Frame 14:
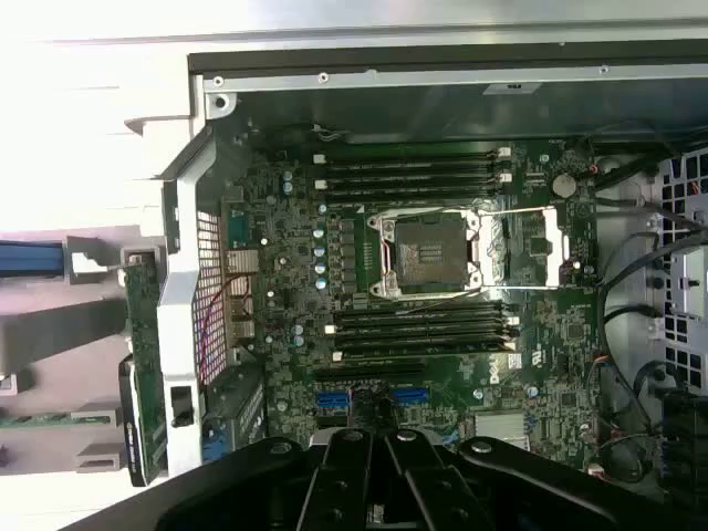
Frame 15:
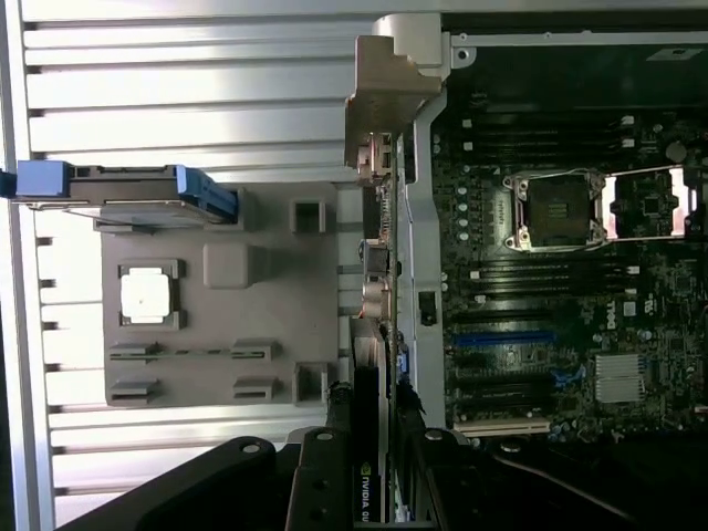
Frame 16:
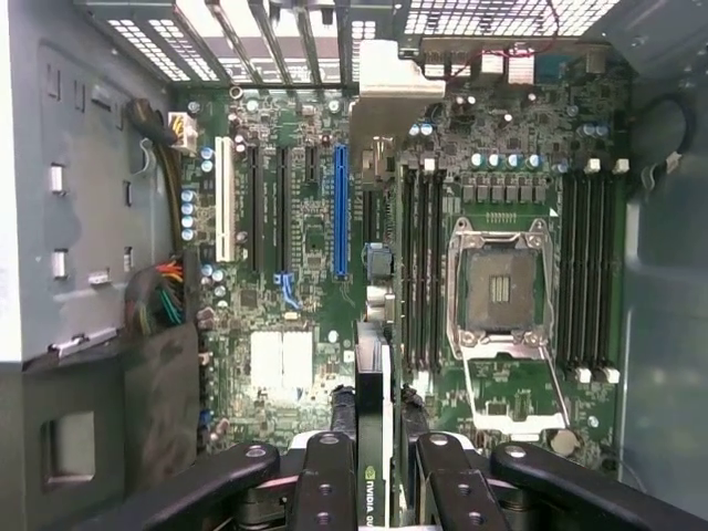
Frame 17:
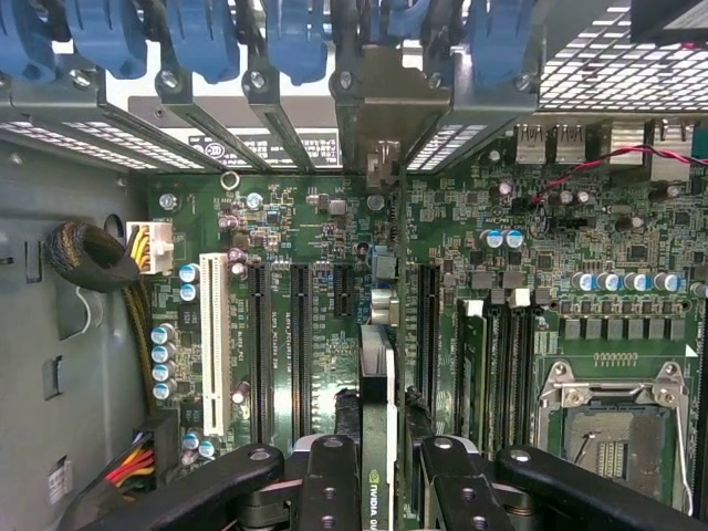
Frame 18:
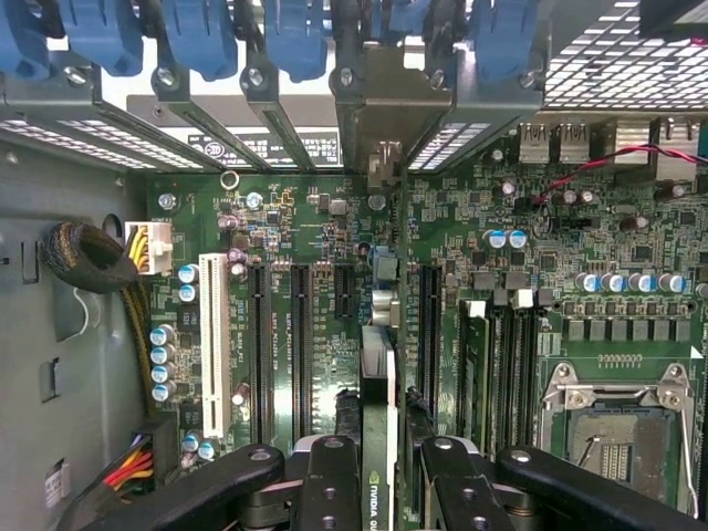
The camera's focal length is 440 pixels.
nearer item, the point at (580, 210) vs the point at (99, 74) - the point at (99, 74)
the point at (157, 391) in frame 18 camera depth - 20.6 cm
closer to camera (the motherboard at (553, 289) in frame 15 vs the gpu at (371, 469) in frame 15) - the gpu
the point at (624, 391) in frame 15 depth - 40.4 cm
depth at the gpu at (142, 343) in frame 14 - 29.8 cm
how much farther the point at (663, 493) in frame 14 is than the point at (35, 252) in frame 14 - 5.1 cm
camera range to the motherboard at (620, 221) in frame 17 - 20.8 cm
